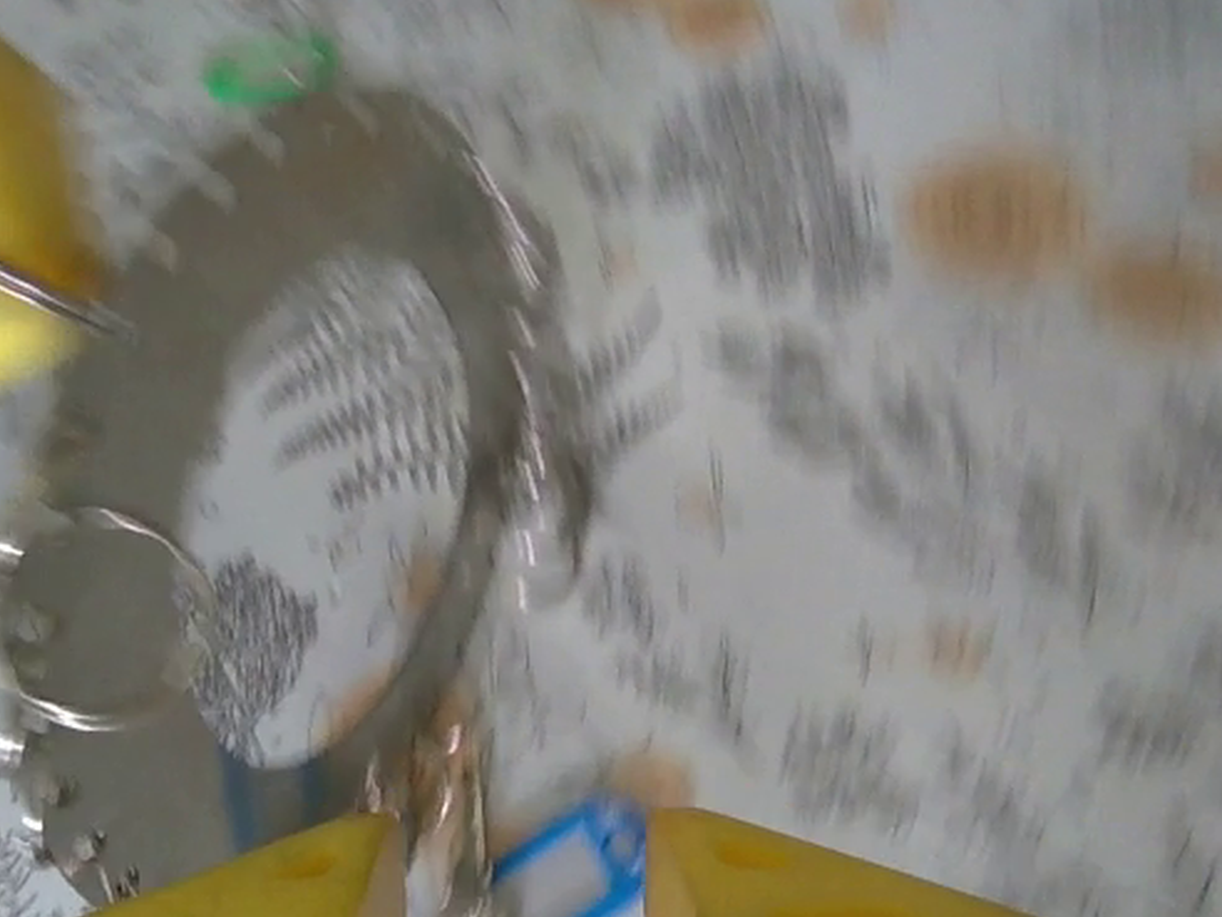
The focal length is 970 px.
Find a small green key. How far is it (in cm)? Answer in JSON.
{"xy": [271, 75], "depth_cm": 33.0}
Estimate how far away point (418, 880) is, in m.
0.212
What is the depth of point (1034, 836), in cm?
18.5
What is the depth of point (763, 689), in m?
0.209
